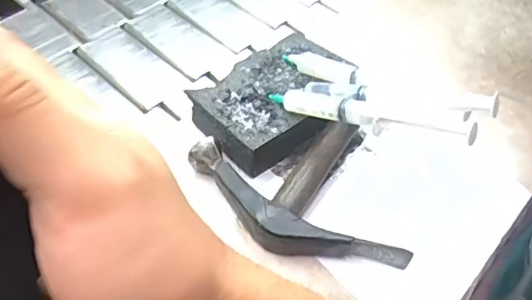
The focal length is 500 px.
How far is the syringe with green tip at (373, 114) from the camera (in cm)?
35.0
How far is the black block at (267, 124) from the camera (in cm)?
41.1
